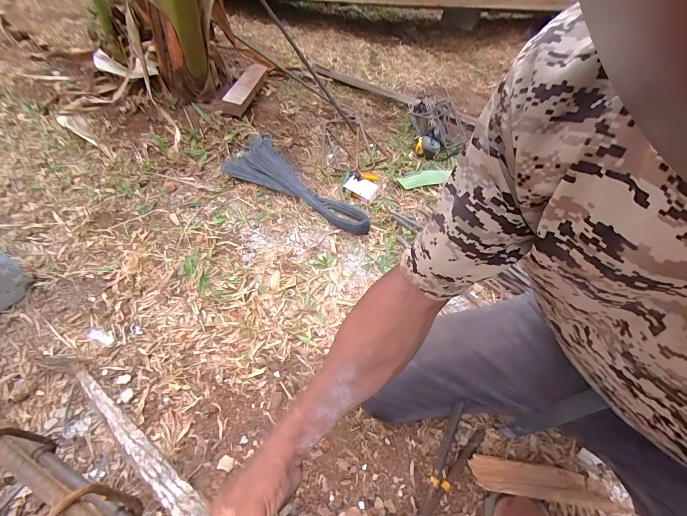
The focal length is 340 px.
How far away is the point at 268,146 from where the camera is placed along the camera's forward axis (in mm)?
1038

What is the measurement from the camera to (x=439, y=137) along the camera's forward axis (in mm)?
1135

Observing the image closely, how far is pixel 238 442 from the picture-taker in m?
0.572

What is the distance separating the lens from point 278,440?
348mm

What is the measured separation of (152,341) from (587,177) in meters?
0.746

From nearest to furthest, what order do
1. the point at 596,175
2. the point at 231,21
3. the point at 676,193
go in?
the point at 676,193, the point at 596,175, the point at 231,21

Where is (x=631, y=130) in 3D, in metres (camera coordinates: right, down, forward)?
(0.158, -0.070, 0.186)

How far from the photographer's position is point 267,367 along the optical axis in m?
0.663

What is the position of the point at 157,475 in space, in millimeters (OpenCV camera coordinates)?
(-289, 339, 527)

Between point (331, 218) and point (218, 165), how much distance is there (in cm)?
37.6

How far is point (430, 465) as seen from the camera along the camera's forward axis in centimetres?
58.3

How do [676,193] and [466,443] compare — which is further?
[466,443]

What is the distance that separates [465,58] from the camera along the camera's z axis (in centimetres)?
189.0

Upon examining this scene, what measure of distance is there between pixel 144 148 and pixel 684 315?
1147 millimetres

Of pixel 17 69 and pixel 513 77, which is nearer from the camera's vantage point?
pixel 513 77

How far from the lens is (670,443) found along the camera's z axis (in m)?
0.281

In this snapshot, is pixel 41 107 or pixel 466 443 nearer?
pixel 466 443

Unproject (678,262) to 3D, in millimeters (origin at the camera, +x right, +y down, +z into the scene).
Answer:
(182, 2, 184)

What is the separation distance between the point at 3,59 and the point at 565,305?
1.837 meters

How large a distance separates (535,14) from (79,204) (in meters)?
2.509

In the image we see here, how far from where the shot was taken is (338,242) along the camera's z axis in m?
0.867

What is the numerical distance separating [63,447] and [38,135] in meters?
0.923

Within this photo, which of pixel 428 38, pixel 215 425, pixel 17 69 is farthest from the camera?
pixel 428 38
